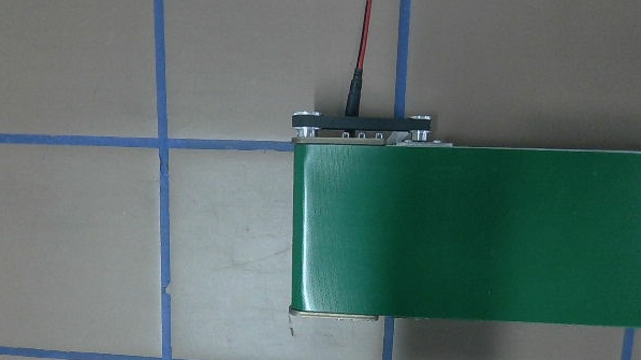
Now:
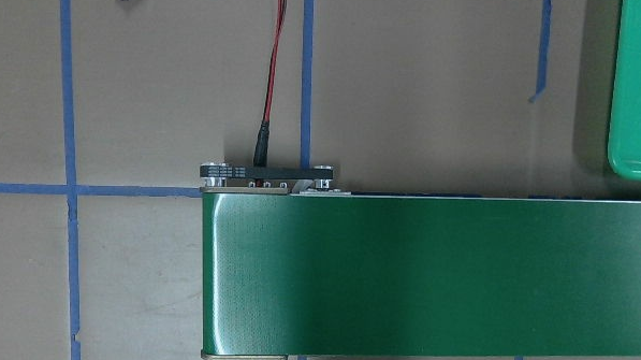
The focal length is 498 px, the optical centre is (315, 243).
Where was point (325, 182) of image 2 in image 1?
[423, 133]
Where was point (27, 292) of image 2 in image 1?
[121, 244]
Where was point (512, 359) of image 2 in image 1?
[622, 332]
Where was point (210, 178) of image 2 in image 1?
[303, 128]
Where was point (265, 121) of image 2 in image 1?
[358, 70]
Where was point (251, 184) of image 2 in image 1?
[345, 134]
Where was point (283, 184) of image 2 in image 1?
[379, 135]
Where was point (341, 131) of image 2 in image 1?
[440, 79]
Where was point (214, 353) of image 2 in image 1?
[302, 309]
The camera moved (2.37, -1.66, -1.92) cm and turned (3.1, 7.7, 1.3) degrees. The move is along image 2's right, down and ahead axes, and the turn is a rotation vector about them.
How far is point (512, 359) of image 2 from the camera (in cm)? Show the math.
Same point in image 1: (622, 332)
Lens distortion: small
With the camera's turn undone = (622, 332) rotated by (-3.1, -7.7, -1.3) degrees = (541, 347)
Parallax in x = 541 − 512 = 29 px
Pixels from centre = 541 − 315 = 226 px
Depth = (focal length × move right − pixels from centre × move ahead) ÷ parallax = (498 × 2.37 − 226 × (-1.92)) ÷ 29 = (1180.26 − (-433.92)) ÷ 29 = 1614.18 ÷ 29 = 55.7 cm
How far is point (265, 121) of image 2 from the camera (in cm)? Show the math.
Same point in image 1: (358, 70)
Lens distortion: small
With the camera's turn undone = (358, 70) rotated by (-3.1, -7.7, -1.3) degrees = (287, 100)
Parallax in x = 287 − 265 = 22 px
Pixels from centre = 287 − 315 = -28 px
Depth = (focal length × move right − pixels from centre × move ahead) ÷ parallax = (498 × 2.37 − (-28) × (-1.92)) ÷ 22 = (1180.26 − 53.76) ÷ 22 = 1126.5 ÷ 22 = 51.2 cm
